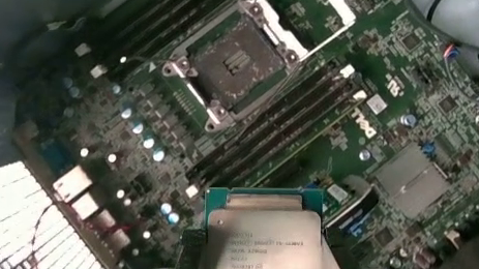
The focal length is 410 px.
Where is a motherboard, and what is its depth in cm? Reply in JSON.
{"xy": [273, 64], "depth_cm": 32.3}
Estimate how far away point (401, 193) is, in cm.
31.7
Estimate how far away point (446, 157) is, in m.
0.328
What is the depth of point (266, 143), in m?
0.321
